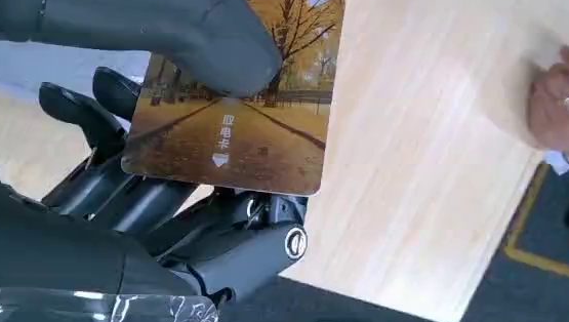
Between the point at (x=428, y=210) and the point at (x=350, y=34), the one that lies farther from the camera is the point at (x=428, y=210).
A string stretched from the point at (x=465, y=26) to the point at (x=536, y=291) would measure 2.144 meters.
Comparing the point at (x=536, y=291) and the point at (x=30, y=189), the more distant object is the point at (x=536, y=291).
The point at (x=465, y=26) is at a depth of 0.372 meters.
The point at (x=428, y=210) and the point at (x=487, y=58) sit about 0.145 meters from each other.
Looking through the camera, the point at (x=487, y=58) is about 0.397 meters away.
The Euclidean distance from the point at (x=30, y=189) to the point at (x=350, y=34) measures 0.230 meters.
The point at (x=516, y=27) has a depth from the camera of 0.404 meters.
